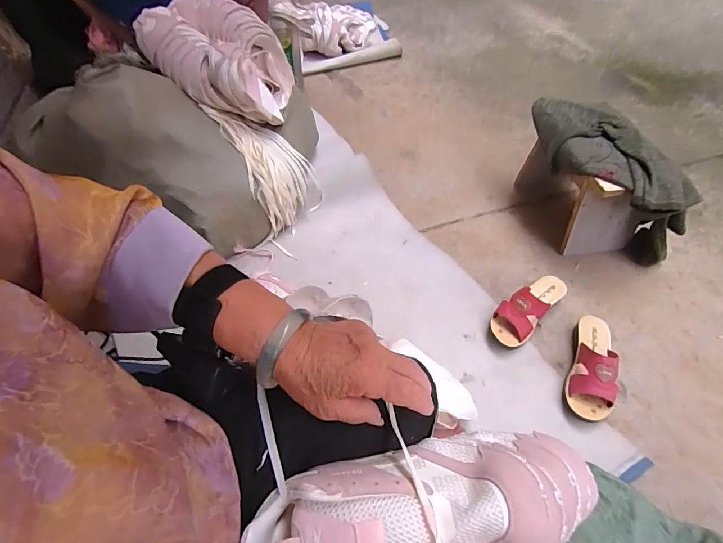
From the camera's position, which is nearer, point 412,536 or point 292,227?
point 412,536

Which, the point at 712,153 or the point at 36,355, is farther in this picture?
the point at 712,153

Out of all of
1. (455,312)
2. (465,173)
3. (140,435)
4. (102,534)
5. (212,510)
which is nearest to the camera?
(102,534)

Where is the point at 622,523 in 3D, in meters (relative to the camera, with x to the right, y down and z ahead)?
(0.412, 0.397, 0.607)

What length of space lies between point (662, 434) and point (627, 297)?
1.011 ft

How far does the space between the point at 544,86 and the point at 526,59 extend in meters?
0.193

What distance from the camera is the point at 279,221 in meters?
1.011

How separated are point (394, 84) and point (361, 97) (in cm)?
15.4

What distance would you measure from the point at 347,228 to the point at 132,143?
53.1 cm

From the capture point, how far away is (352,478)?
0.310 meters

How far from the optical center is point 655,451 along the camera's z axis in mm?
697

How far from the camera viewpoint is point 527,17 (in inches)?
83.22

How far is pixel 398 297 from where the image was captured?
2.824ft

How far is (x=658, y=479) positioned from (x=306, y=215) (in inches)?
37.14

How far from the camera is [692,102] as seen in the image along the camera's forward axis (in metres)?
1.405

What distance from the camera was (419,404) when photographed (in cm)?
28.9

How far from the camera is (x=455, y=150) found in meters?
1.219

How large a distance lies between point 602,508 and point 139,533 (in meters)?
0.706

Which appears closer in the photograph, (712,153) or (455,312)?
(455,312)

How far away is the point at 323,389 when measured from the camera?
0.888 feet

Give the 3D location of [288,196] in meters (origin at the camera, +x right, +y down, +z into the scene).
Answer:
(-0.189, -0.193, 0.979)

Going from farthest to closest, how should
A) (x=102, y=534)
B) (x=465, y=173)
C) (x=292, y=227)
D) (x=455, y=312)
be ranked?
(x=465, y=173), (x=292, y=227), (x=455, y=312), (x=102, y=534)

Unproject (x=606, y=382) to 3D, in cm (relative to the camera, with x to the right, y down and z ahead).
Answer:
(45.1, 20.5, 70.8)
